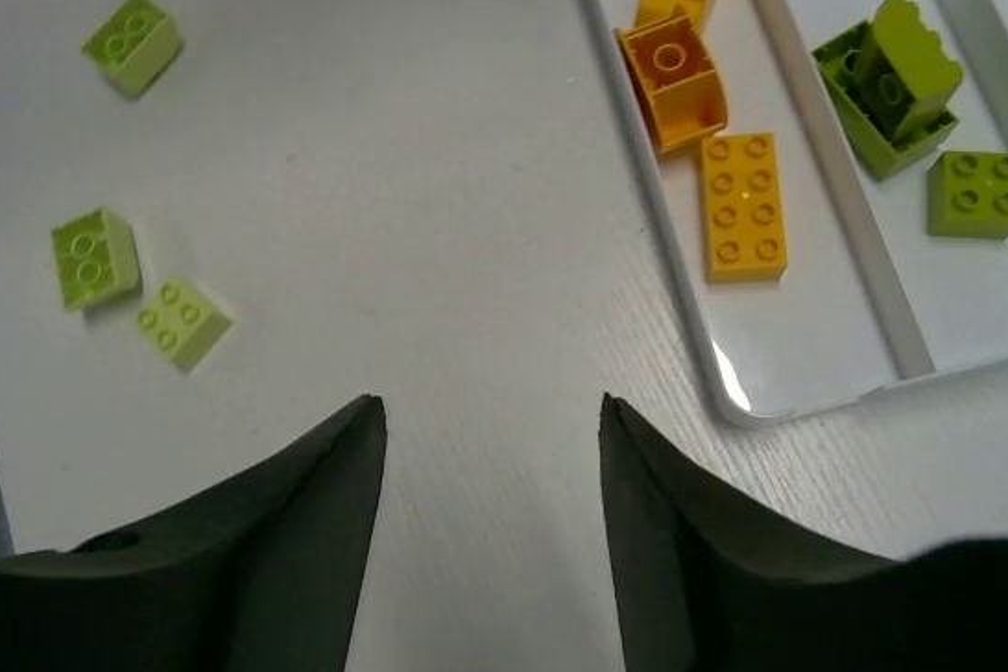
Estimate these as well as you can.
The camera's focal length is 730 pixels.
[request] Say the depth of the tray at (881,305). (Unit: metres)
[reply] It's 0.310m away.
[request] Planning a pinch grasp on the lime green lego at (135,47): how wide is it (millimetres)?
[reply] It measures about 47mm.
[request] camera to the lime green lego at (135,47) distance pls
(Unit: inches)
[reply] Maybe 15.7in.
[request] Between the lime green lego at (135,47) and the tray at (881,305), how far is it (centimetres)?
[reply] That's roughly 40.9cm.
